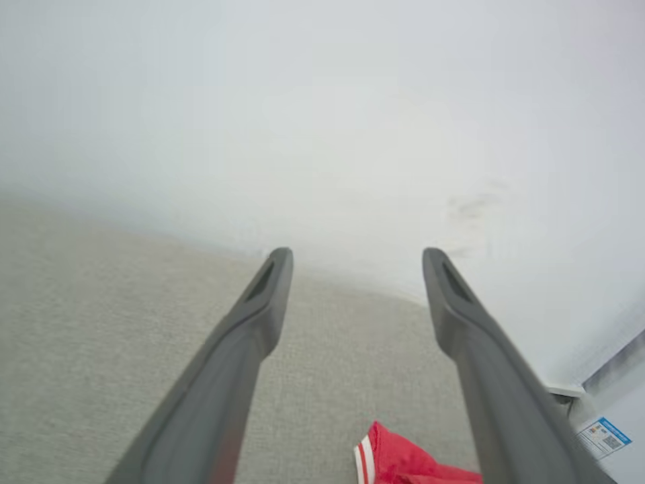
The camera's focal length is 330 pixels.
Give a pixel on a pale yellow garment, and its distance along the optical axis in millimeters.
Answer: not in this picture
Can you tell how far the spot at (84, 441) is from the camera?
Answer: 228 mm
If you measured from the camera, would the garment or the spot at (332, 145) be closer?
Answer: the garment
